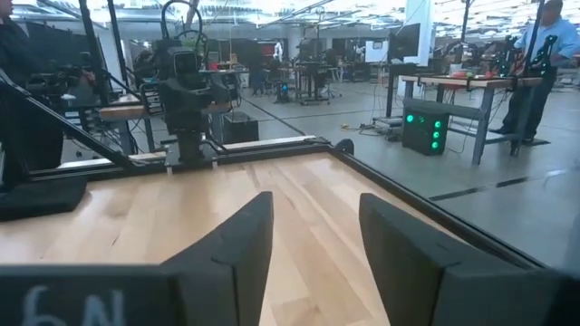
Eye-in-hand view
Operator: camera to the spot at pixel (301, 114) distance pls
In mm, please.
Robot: 5102 millimetres
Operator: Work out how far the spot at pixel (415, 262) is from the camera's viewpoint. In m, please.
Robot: 0.065 metres
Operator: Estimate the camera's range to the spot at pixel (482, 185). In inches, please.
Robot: 101.2 inches
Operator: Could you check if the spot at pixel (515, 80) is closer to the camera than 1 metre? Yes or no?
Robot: No
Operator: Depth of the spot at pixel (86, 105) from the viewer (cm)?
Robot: 179.8 centimetres
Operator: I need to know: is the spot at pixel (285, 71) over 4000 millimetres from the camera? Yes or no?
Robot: Yes
